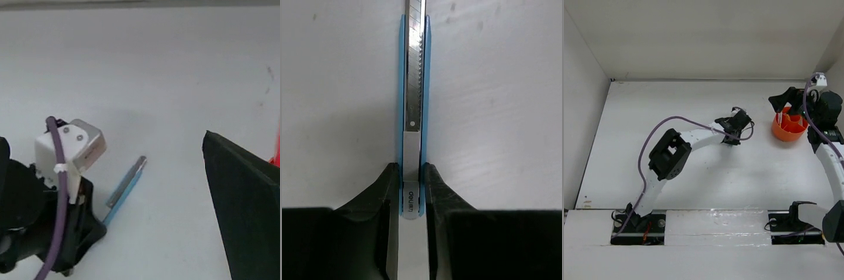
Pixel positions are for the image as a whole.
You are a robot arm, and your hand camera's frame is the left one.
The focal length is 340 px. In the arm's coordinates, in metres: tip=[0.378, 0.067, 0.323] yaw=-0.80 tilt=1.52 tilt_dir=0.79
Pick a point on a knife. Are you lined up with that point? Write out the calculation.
Knife: at (126, 191)
Spot straight below the gripper: (210, 264)
Gap right in the image ≈ -0.093 m
Gap up in the image ≈ 0.094 m
Image right, in the arm's axes = (cos(yaw), sin(yaw)) = (cos(-0.80), sin(-0.80)) = (0.697, -0.717)
Image up, in the arm's axes = (-sin(yaw), cos(yaw)) = (0.717, 0.697)
Move = gap right × image right + gap up × image up = -0.093 × (0.697, -0.717) + 0.094 × (0.717, 0.697) = (0.003, 0.132) m
Target = tip + move = (0.378, 0.067) + (0.003, 0.132) = (0.381, 0.199) m
Length of the move = √(0.003² + 0.132²) = 0.132 m
Lined up (within 0.02 m)? 0.132 ≥ 0.02, so no
